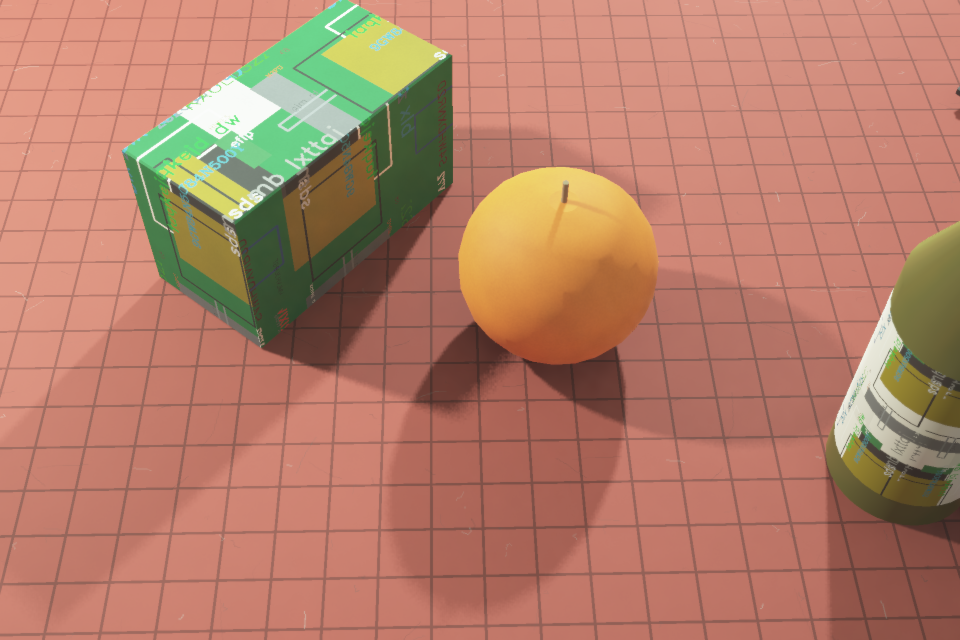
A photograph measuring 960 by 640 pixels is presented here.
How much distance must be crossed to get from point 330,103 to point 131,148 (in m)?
0.083

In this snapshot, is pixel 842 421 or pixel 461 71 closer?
pixel 842 421

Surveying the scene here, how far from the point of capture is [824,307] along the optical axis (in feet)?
1.740

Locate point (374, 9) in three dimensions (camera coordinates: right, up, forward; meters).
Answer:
(-0.059, 0.174, 0.662)

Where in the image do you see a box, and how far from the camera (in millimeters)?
(296, 167), 469 millimeters

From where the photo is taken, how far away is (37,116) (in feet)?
1.977

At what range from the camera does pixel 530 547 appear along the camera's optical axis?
45.3 centimetres

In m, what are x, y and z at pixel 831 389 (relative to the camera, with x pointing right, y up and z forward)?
(0.150, -0.030, 0.502)

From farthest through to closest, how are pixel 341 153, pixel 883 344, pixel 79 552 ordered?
pixel 341 153 → pixel 79 552 → pixel 883 344

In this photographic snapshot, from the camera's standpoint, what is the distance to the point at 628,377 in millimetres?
505

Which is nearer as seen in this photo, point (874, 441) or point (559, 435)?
point (874, 441)

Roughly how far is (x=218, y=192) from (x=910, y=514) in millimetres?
296

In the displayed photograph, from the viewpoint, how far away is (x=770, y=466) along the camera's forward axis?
0.478 meters

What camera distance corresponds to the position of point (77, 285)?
1.747 feet

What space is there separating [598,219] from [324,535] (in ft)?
0.532

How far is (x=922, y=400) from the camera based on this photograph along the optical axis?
40.6 centimetres

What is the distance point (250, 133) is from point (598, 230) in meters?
0.147

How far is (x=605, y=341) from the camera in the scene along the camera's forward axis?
0.473 meters
